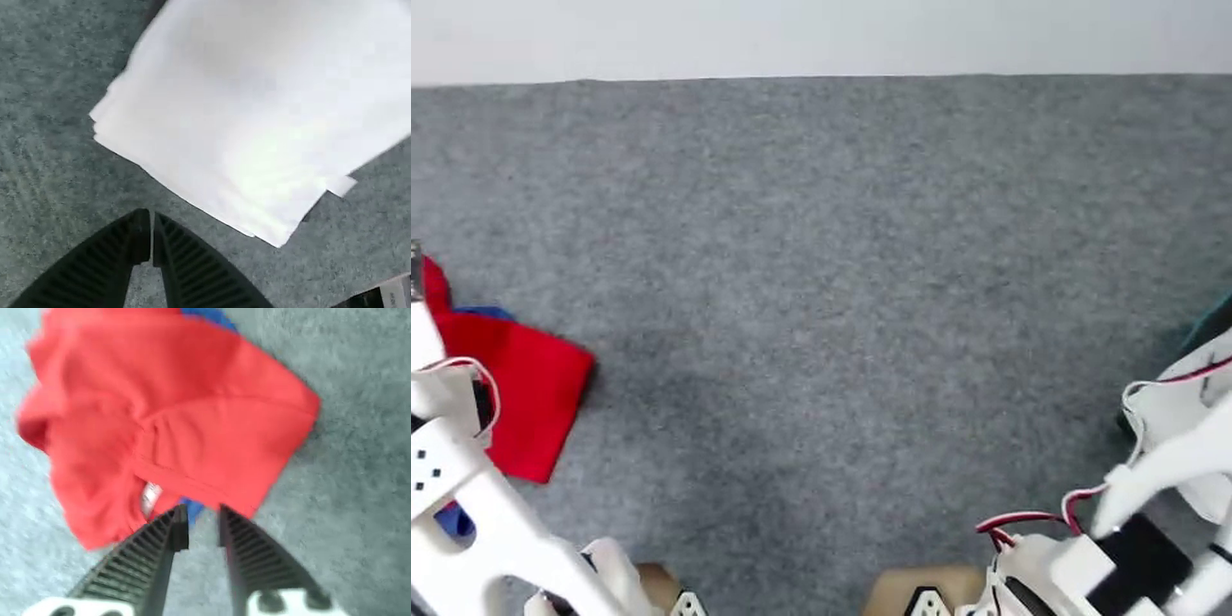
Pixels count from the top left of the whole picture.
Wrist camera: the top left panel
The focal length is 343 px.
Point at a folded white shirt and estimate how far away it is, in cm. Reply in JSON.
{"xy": [267, 95], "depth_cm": 19.0}
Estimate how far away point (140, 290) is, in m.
0.253
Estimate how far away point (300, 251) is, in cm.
27.7
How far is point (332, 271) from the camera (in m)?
0.283
